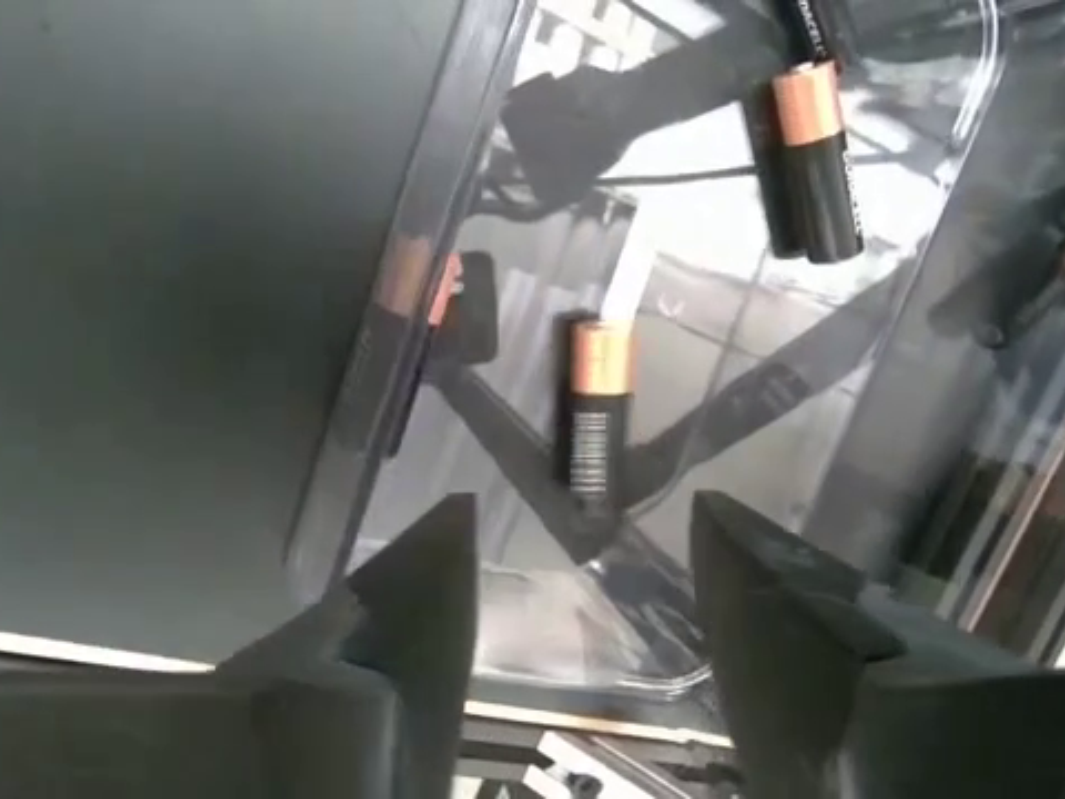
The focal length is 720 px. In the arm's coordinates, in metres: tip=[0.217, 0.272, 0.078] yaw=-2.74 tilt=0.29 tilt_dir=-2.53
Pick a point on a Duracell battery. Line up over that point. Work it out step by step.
Duracell battery: pixel (806, 87)
Going straight down, the gripper lands at: (458, 388)
Offset right in the picture: about 0.088 m
Offset up in the picture: about 0.072 m
Picture right, in the arm's axes = (cos(yaw), sin(yaw)) = (cos(-2.74), sin(-2.74)) = (-0.920, -0.391)
Picture up, in the arm's axes = (-sin(yaw), cos(yaw)) = (0.391, -0.920)
Move = offset right * picture right + offset up * picture up = 0.088 * (-0.920, -0.391) + 0.072 * (0.391, -0.920) = (-0.053, -0.101) m
Goal = tip + move = (0.217, 0.272) + (-0.053, -0.101) = (0.164, 0.171) m
Length of the move = sqrt((-0.053)^2 + (-0.101)^2) = 0.114 m
Lined up already (within 0.02 m)? 0.114 >= 0.02, so no
